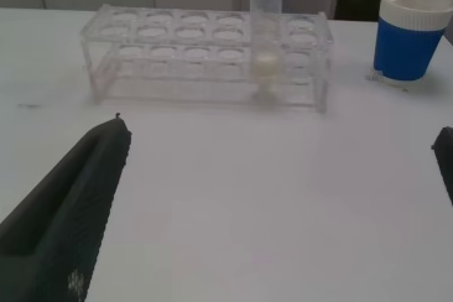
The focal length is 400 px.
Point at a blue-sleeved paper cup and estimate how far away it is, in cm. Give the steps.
Pixel: (412, 21)
Edges: (377, 31), (440, 39)
Apparent size = √((440 - 377)² + (39 - 31)²) = 64 px
Real size ≈ 6.4 cm
Distance from the camera = focal length × real size / apparent size = 400 × 6.4 / 64 = 40.0 cm
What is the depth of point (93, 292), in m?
0.253
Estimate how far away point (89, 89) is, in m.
0.436
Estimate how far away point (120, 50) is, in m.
0.390
